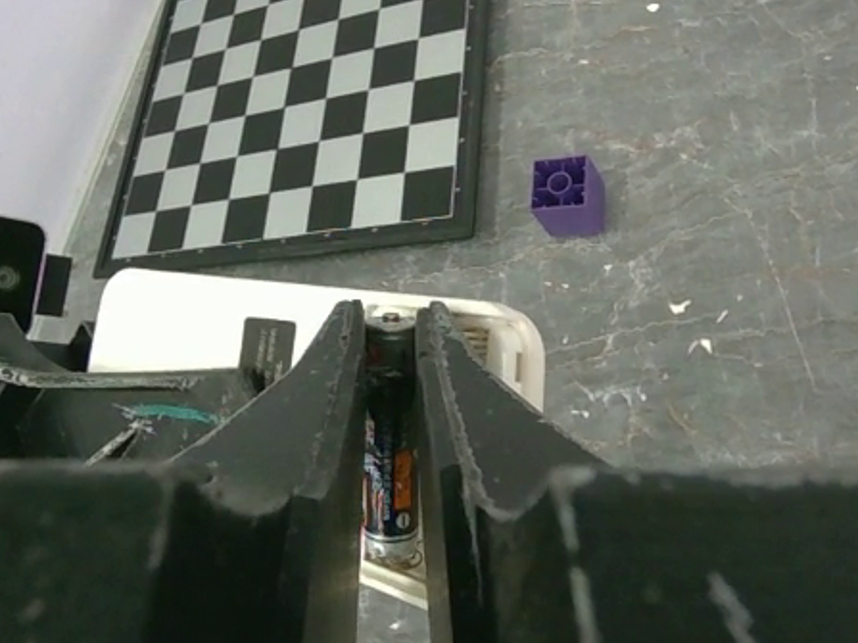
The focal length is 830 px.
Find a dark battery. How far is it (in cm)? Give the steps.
Position in the image: (390, 329)
Opposite edges: (391, 313), (391, 567)
Apparent span = 567 - 313 = 254 px
Actual span ~ 4.3 cm
Depth = focal length * actual span / apparent span = 830 * 4.3 / 254 = 14.1 cm
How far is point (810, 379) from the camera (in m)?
0.399
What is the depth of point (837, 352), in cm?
39.9
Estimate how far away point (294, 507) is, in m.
0.061
